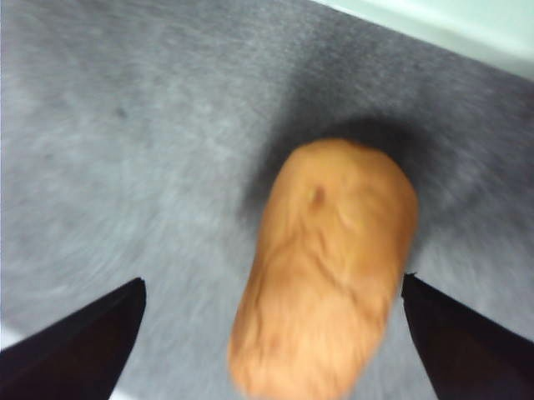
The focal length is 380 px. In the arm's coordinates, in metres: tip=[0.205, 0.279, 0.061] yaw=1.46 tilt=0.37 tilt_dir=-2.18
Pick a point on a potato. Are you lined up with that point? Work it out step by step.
Potato: pixel (329, 267)
Where the gripper would land: (276, 289)
Offset right in the picture: about 0.019 m
Offset up in the picture: about 0.014 m
Picture right, in the arm's axes = (cos(yaw), sin(yaw)) = (cos(1.46), sin(1.46)) = (0.111, 0.994)
Picture up, in the arm's axes = (-sin(yaw), cos(yaw)) = (-0.994, 0.111)
Move = offset right * picture right + offset up * picture up = 0.019 * (0.111, 0.994) + 0.014 * (-0.994, 0.111) = (-0.012, 0.020) m
Target = tip + move = (0.205, 0.279) + (-0.012, 0.020) = (0.193, 0.299) m
Distance to move = sqrt((-0.012)^2 + 0.020^2) = 0.023 m
Lined up (within 0.02 m)? 0.023 >= 0.02, so no
